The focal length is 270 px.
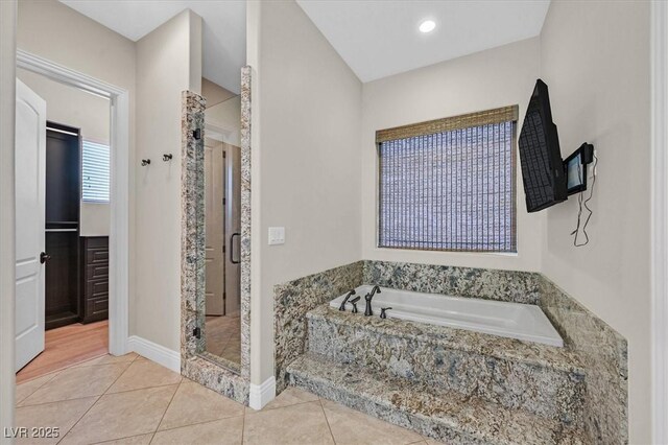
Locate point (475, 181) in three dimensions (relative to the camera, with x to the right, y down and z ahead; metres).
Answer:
(1.37, -0.40, 2.64)

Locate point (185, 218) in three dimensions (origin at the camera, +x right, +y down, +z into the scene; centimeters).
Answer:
(-115, -3, 211)

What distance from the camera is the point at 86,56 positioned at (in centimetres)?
221

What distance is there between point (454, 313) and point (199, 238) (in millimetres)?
2289

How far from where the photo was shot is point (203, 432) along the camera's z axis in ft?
5.01

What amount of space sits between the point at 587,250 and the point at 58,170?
4.85 m

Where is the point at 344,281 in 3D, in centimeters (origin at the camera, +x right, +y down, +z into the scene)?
(11, 58, 270)

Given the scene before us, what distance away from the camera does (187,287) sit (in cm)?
211

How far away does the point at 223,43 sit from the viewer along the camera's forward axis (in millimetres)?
2596

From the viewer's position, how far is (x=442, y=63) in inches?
107

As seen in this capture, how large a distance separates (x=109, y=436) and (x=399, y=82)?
360 cm

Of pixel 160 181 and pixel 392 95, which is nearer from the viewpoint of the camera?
pixel 160 181

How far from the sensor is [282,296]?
1.90 meters

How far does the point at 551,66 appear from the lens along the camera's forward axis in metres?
2.02

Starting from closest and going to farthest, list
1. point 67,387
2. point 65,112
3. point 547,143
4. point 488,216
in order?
1. point 547,143
2. point 67,387
3. point 488,216
4. point 65,112

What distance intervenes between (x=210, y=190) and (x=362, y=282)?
6.45 ft

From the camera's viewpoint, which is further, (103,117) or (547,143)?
(103,117)

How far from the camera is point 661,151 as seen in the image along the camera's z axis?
2.74 feet

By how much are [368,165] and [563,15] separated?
73.7 inches

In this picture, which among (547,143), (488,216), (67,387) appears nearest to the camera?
(547,143)

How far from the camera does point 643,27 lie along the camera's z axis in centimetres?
92

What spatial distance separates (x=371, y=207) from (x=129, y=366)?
2644 mm

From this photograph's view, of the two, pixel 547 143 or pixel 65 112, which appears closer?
pixel 547 143
